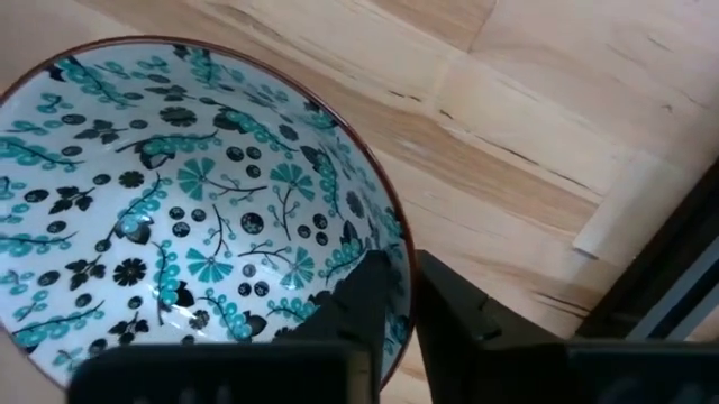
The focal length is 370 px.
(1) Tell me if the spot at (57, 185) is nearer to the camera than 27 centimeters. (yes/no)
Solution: Yes
